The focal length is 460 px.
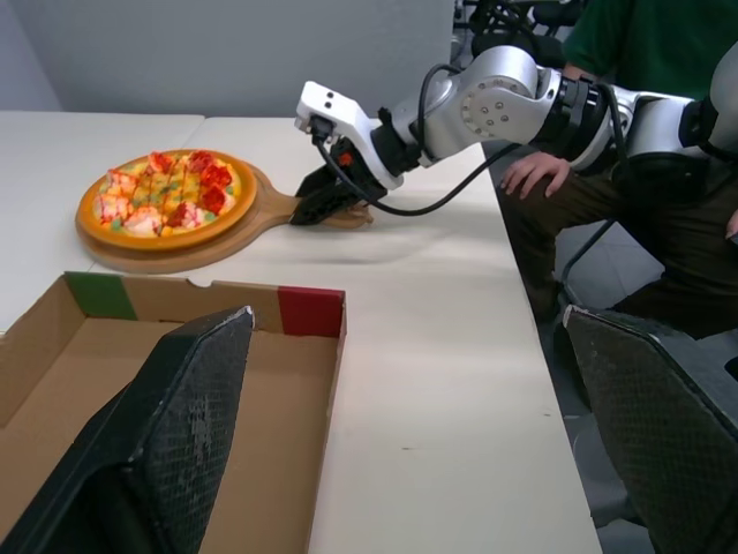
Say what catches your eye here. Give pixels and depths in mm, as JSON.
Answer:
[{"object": "person", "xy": [646, 47], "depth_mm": 849}]

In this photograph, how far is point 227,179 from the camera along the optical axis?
43.5 cm

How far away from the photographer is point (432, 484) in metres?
0.261

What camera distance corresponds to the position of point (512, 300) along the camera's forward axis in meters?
0.374

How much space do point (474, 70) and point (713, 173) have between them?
0.598ft

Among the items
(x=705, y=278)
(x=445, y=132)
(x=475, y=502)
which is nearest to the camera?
(x=475, y=502)

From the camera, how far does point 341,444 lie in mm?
273

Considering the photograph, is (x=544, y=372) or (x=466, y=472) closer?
(x=466, y=472)

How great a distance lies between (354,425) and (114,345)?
18.6cm

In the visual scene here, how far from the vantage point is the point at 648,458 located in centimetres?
7.3

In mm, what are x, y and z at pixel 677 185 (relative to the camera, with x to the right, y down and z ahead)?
(220, -67, 325)

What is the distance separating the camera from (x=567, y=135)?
340mm

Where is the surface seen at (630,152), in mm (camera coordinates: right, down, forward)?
(190, -92, 332)

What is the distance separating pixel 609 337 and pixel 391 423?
221mm

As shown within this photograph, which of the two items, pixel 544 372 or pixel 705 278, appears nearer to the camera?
pixel 544 372

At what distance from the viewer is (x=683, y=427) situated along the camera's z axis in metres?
0.065

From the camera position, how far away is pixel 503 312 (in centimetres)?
36.4

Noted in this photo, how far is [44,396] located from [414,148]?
324 millimetres
